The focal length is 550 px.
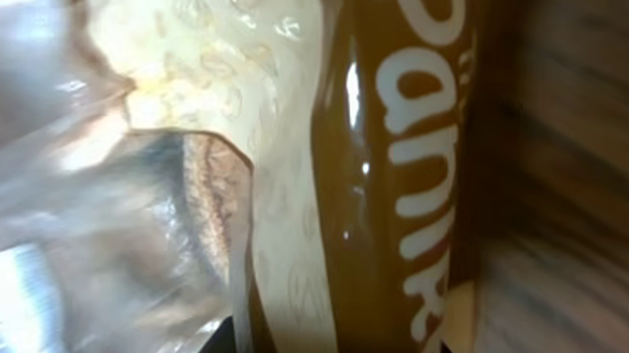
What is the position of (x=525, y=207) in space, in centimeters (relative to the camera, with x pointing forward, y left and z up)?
(10.5, -4.1, -0.6)

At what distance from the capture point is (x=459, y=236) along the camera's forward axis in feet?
0.37

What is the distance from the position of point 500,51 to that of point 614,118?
0.02 metres

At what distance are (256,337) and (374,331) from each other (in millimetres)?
16

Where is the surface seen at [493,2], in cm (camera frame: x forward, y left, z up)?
(9.6, -3.3, 3.2)

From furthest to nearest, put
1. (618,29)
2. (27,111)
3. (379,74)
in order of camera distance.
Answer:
(27,111), (618,29), (379,74)

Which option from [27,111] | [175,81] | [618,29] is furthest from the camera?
[27,111]

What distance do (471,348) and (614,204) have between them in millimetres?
44

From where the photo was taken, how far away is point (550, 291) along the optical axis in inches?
4.25

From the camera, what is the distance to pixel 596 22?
90 millimetres

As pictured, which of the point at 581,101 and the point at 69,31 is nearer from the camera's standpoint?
the point at 581,101

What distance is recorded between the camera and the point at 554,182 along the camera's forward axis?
101 mm

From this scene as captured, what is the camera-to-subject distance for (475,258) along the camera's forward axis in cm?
11.3

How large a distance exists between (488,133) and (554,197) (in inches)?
0.68

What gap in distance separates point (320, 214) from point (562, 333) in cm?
7.2

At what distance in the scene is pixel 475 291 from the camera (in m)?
0.12

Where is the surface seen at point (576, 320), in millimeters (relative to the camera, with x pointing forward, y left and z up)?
(108, -52, -29)

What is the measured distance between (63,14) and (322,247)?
0.10m

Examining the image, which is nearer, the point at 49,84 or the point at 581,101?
the point at 581,101

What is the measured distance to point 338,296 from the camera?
6.5 cm

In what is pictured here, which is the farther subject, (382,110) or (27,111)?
(27,111)

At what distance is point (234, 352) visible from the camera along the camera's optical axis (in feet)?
0.26

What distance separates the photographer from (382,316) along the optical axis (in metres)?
0.06
